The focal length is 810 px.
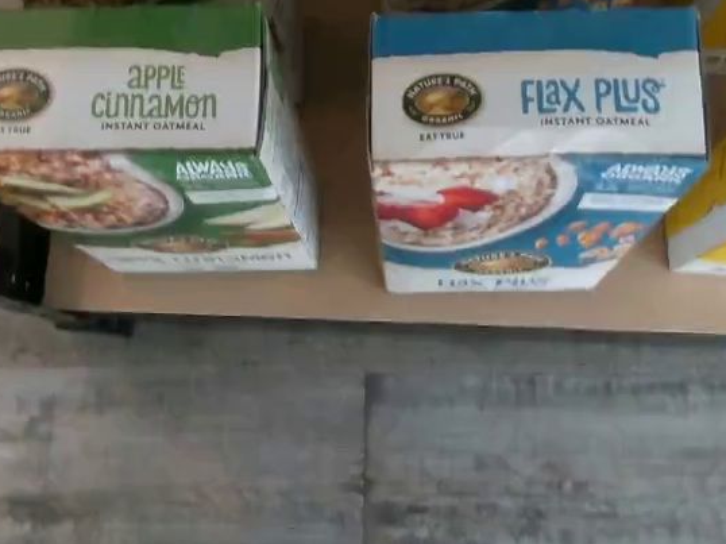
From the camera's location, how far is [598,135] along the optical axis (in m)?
0.30

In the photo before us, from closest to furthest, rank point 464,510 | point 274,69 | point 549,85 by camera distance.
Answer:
point 549,85 < point 274,69 < point 464,510

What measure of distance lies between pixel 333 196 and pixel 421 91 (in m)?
0.21

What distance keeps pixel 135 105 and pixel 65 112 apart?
27 mm

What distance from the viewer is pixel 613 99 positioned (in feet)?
0.99

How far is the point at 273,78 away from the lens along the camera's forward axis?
33.3cm

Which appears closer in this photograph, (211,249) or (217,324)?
(211,249)

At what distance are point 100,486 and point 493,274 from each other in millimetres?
323

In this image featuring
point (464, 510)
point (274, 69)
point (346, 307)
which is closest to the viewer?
point (274, 69)

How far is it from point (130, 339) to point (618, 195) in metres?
0.38

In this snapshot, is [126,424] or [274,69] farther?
[126,424]

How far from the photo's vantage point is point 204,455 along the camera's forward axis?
1.860 ft

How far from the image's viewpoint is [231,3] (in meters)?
0.40

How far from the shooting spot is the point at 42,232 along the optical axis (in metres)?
0.50

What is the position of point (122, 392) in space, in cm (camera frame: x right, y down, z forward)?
(-17.1, 8.5, 57.9)

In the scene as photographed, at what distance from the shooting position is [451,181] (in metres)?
0.31

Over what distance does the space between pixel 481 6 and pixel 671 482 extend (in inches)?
13.27

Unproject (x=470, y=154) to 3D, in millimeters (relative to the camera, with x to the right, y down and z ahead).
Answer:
(39, -43, 299)

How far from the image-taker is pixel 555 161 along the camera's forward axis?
0.30m

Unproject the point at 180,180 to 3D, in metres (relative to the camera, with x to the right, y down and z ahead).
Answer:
(-0.073, -0.037, 0.325)

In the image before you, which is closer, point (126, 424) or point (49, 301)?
point (49, 301)

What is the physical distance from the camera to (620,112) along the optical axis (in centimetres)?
29.9

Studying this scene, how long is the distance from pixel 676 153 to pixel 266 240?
0.21 metres
